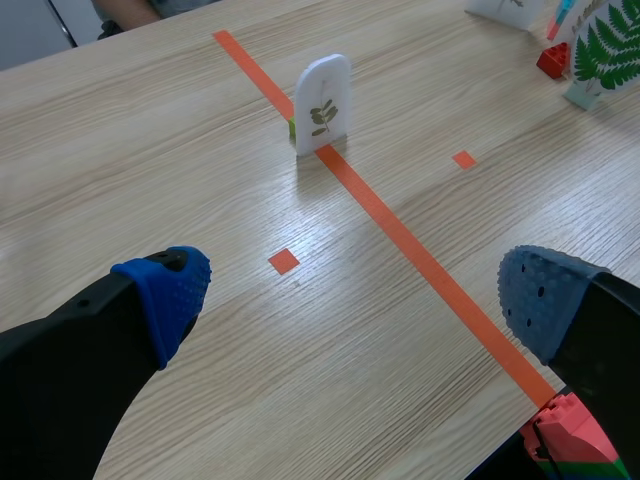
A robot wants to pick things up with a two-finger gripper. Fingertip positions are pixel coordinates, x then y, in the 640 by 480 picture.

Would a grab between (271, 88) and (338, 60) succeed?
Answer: No

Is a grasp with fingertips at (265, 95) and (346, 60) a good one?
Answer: No

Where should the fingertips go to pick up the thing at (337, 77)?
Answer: [[284, 112], [355, 73]]

